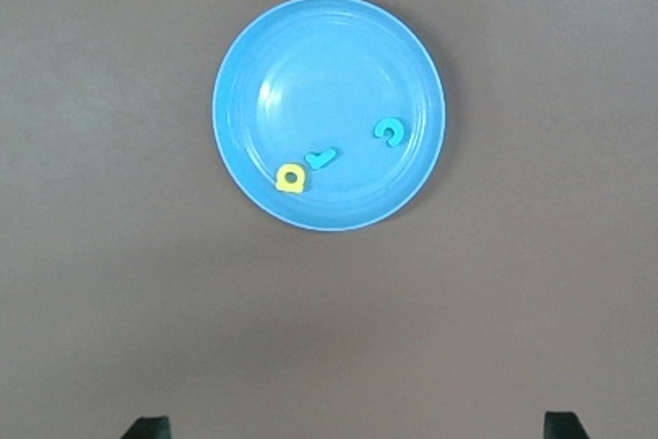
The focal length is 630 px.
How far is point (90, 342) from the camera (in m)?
0.60
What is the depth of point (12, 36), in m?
0.56
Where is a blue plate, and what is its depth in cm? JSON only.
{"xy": [329, 111], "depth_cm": 54.6}
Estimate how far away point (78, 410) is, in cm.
61.5
